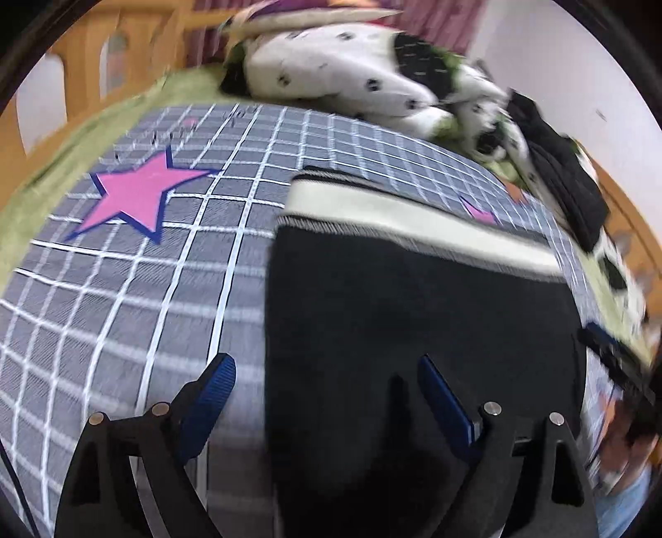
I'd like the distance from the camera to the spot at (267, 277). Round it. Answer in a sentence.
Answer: From the lens, the spot at (267, 277) is about 0.18 meters away.
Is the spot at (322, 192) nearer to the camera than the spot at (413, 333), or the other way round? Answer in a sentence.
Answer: Weighing the spot at (413, 333) against the spot at (322, 192) for camera distance, the nearer is the spot at (413, 333).
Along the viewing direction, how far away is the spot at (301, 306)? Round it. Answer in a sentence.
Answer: The spot at (301, 306) lies at roughly 0.14 meters from the camera.
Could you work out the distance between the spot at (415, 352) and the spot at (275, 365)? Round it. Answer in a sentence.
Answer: The actual distance between the spot at (415, 352) and the spot at (275, 365) is close to 0.08 meters.
